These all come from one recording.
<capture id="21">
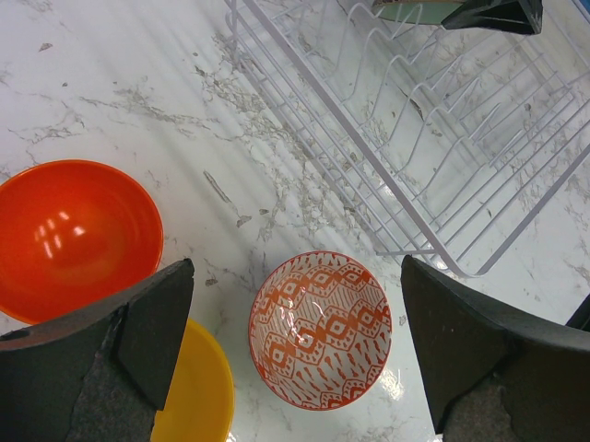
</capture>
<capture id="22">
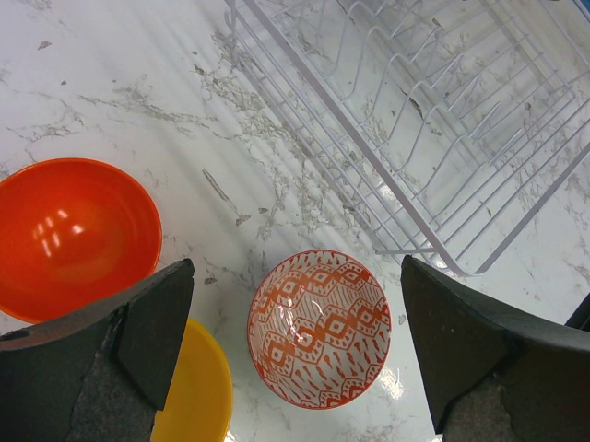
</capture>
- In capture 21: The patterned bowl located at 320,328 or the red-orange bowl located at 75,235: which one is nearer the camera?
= red-orange bowl
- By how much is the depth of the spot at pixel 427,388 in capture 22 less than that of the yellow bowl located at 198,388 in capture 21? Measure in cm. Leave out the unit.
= 13.3
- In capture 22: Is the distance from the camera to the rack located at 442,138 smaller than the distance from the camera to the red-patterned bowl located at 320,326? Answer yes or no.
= no
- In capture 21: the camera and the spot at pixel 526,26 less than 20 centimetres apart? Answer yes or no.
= no
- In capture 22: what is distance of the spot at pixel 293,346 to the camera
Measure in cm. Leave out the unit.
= 30.9
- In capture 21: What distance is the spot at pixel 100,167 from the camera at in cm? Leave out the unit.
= 25.3
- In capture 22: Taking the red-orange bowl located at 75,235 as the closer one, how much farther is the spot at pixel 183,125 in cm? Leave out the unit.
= 6.6
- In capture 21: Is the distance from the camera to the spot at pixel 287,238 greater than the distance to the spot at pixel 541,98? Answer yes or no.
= no
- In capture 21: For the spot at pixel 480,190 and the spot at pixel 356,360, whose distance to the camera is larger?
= spot at pixel 480,190
